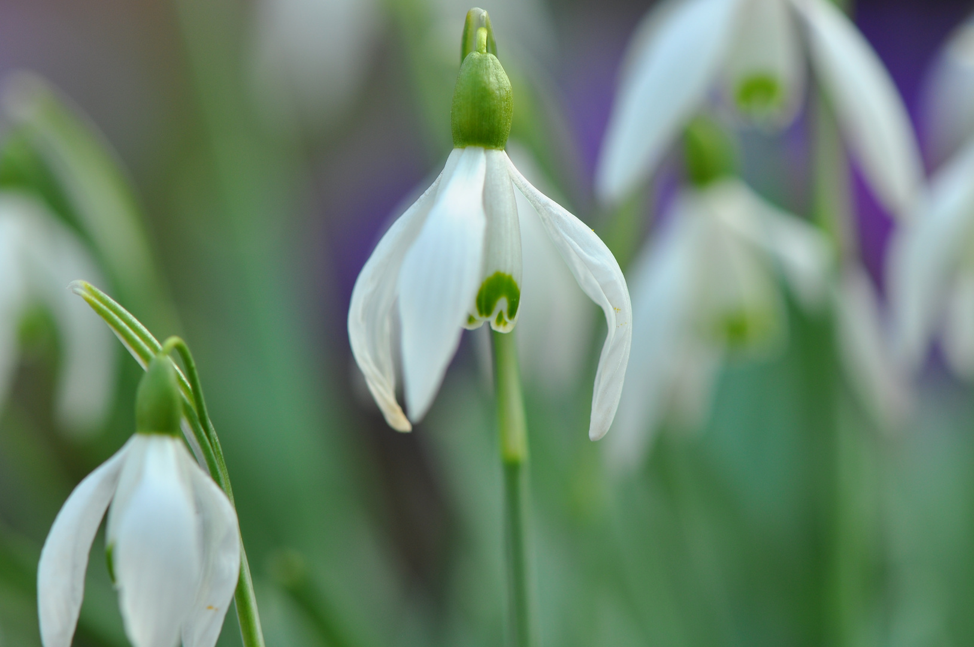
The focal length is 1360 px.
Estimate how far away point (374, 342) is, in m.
0.105
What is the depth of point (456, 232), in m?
0.098
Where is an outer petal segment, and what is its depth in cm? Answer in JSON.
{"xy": [597, 289], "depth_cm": 10.1}
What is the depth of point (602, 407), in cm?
9.8
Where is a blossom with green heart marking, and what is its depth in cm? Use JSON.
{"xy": [474, 257], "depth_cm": 9.7}
